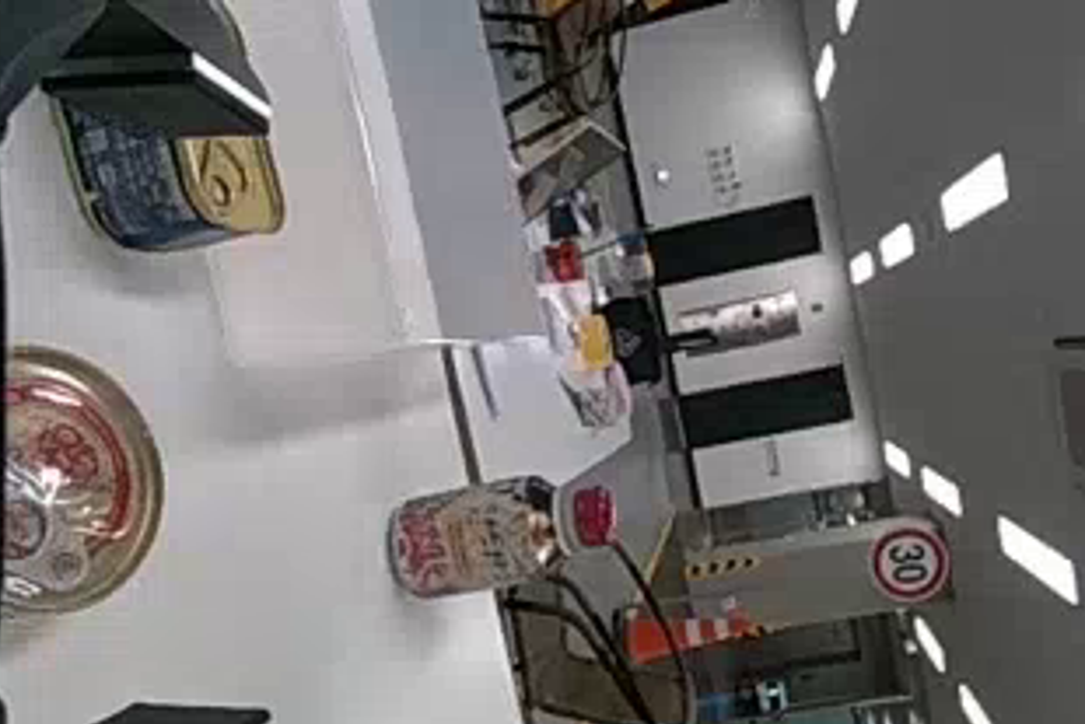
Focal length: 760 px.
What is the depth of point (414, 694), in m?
0.46
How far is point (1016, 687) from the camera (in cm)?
508.5
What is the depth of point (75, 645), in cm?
24.6
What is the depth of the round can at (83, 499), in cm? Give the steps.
Physical size ≈ 7.5 cm
Opposite edges: (81, 607), (87, 362)
Size in pixels = √((87 − 81)² + (607 − 362)²) = 245 px
Depth = focal length × physical size / size in pixels = 760 × 7.5 / 245 = 23.3 cm
